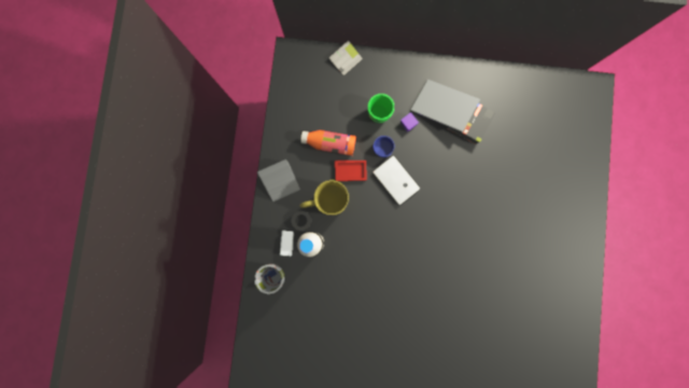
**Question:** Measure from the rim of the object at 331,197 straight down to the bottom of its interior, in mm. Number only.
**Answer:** 75

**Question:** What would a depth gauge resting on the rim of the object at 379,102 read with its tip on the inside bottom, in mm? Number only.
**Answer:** 62

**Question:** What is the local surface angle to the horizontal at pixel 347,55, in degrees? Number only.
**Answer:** 15

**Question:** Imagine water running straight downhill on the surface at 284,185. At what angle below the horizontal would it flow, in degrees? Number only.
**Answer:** 31

